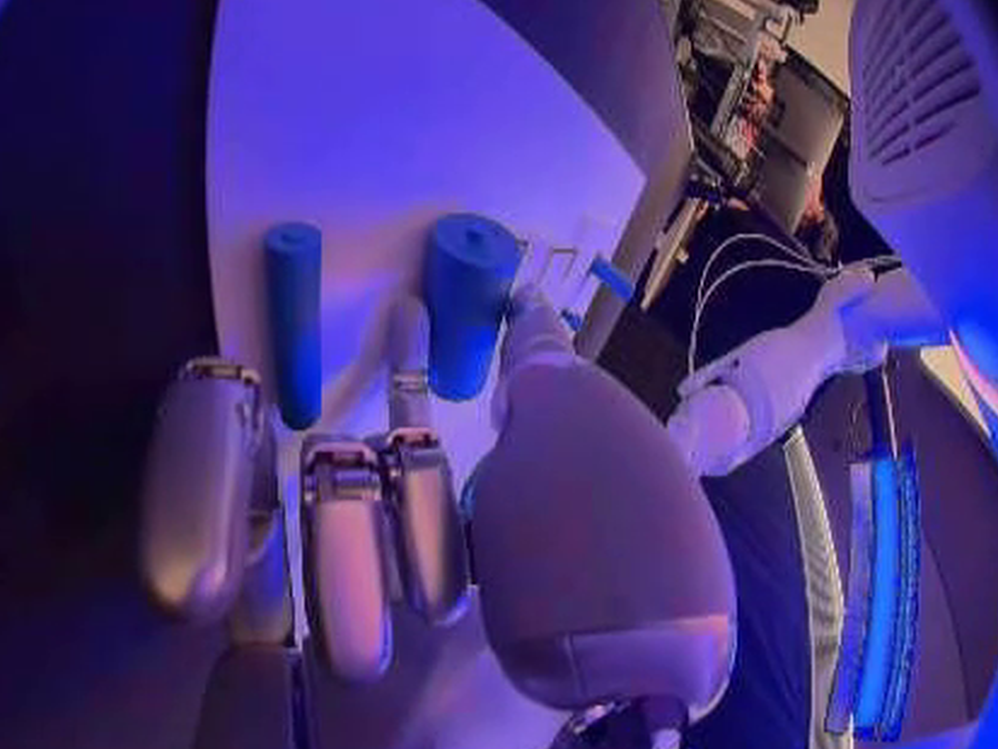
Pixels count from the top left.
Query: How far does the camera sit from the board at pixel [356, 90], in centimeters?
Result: 6.8 cm
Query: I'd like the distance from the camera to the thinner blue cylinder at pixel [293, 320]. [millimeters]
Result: 73 mm
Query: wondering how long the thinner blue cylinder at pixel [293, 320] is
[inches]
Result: 2.0 in
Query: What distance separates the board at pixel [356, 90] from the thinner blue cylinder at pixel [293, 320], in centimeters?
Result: 5.1 cm
